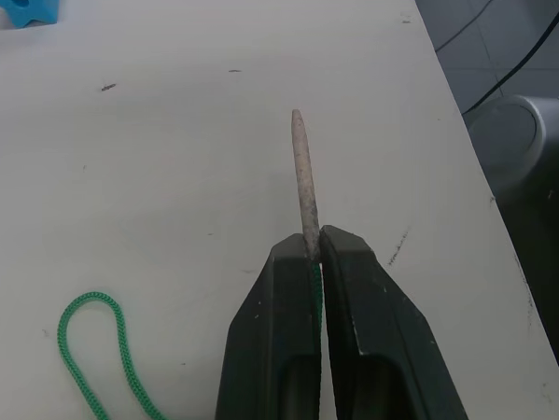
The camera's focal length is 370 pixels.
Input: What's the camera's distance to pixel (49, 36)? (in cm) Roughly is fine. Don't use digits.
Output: nineteen centimetres
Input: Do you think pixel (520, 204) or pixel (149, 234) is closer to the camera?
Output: pixel (149, 234)
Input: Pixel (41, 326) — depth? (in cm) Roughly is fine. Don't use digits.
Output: twelve centimetres
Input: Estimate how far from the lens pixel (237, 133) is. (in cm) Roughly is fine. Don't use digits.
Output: sixteen centimetres
